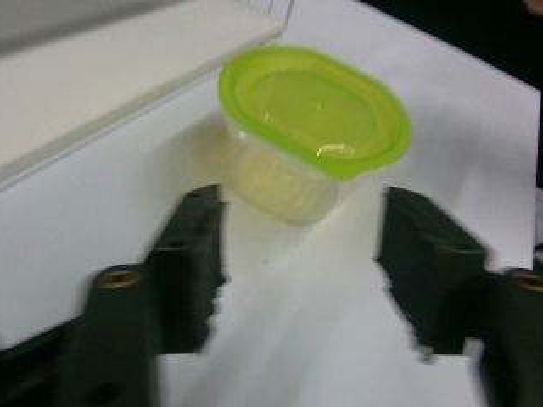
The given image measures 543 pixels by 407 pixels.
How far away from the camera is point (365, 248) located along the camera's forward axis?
0.219m

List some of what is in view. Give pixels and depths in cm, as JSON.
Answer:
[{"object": "container", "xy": [307, 134], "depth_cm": 18.3}]

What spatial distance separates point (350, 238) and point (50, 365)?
7.14 inches

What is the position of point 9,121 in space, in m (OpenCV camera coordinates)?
(-0.140, -0.044, 0.194)

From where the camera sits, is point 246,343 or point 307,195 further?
point 307,195

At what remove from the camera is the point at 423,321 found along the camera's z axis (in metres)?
0.083

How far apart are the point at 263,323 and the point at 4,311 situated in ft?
0.357

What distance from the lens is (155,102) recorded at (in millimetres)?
252

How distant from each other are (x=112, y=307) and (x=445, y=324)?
67 millimetres

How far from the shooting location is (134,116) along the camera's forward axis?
240 mm

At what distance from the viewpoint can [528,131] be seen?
0.377 meters

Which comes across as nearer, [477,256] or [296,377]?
[477,256]

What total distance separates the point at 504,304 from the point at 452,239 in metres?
0.017

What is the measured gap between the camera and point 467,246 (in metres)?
0.076

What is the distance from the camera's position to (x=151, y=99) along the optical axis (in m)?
0.248

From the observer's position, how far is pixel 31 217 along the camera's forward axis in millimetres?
177

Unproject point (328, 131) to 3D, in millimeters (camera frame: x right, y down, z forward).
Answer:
(29, -37, 189)

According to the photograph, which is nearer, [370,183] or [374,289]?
[374,289]
